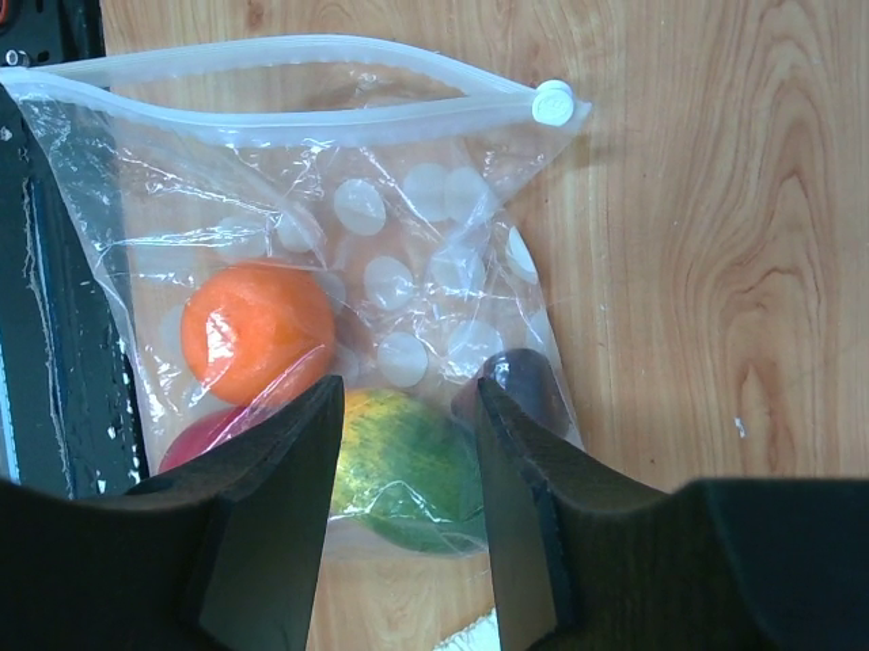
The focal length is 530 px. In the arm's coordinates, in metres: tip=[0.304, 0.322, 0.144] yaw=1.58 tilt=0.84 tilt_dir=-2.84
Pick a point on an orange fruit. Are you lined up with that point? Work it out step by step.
Orange fruit: at (258, 326)
Going straight down, the gripper lands at: (493, 342)
Offset right in the image ~ -0.102 m
Offset up in the image ~ 0.011 m
Image right, in the arm's axes = (cos(yaw), sin(yaw)) = (cos(1.58), sin(1.58)) = (-0.009, 1.000)
Image up, in the arm's axes = (-sin(yaw), cos(yaw)) = (-1.000, -0.009)
Move = offset right * image right + offset up * image up = -0.102 * (-0.009, 1.000) + 0.011 * (-1.000, -0.009) = (-0.010, -0.102) m
New position = tip + move = (0.304, 0.322) + (-0.010, -0.102) = (0.294, 0.220) m
Length of the move = sqrt((-0.010)**2 + (-0.102)**2) = 0.102 m
Lined up (within 0.02 m)? 0.102 >= 0.02, so no
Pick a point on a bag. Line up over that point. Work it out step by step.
Bag: at (285, 200)
Going straight down, the gripper lands at: (493, 342)
Offset right in the image ~ -0.121 m
Offset up in the image ~ 0.078 m
Image right, in the arm's axes = (cos(yaw), sin(yaw)) = (cos(1.58), sin(1.58)) = (-0.009, 1.000)
Image up, in the arm's axes = (-sin(yaw), cos(yaw)) = (-1.000, -0.009)
Move = offset right * image right + offset up * image up = -0.121 * (-0.009, 1.000) + 0.078 * (-1.000, -0.009) = (-0.077, -0.122) m
New position = tip + move = (0.304, 0.322) + (-0.077, -0.122) = (0.227, 0.200) m
Length of the move = sqrt((-0.077)**2 + (-0.122)**2) = 0.144 m
Already lined up (within 0.02 m)? 0.144 >= 0.02, so no
